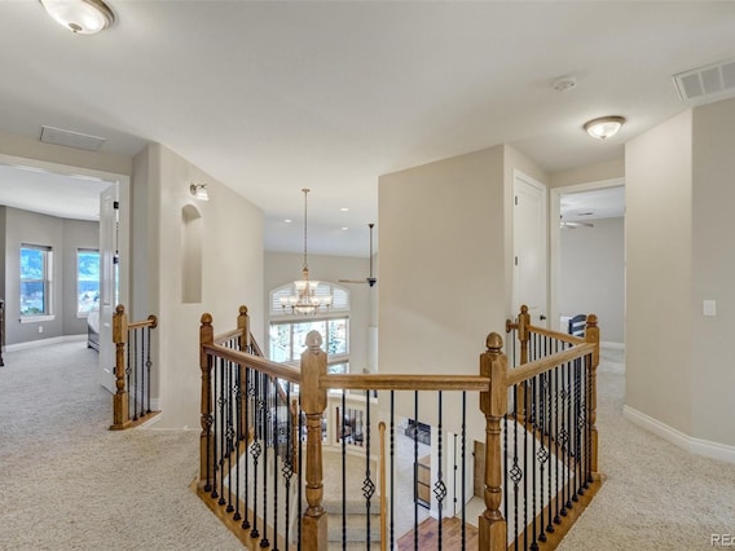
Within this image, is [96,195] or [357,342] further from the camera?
[357,342]

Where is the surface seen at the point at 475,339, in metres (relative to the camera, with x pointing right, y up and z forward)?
(1.11, -0.65, 3.95)

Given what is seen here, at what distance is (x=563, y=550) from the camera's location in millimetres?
1898

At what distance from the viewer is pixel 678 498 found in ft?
7.53

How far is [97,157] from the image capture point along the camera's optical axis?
3997mm

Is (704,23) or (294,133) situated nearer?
(704,23)

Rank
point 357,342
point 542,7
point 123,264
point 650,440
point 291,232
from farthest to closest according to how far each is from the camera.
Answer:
point 357,342, point 291,232, point 123,264, point 650,440, point 542,7

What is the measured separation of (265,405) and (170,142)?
285 centimetres

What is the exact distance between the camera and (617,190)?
538 cm

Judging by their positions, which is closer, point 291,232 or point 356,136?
point 356,136

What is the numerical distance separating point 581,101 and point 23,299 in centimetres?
922

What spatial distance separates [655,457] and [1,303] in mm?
7796

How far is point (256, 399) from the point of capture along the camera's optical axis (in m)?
2.37

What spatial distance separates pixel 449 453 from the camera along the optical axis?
17.1 feet

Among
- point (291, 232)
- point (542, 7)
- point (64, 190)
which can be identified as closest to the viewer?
point (542, 7)

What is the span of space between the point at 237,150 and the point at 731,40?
12.7ft

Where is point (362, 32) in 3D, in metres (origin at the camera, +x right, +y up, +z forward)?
(-0.02, 1.30, 2.09)

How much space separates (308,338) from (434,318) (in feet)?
9.33

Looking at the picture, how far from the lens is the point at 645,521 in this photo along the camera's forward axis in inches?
82.5

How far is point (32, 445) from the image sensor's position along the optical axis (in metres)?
3.03

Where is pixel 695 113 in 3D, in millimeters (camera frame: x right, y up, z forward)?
(2500, 1237, 2890)

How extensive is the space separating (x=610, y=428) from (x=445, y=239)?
2.34 m

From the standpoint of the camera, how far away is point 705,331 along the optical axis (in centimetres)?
283
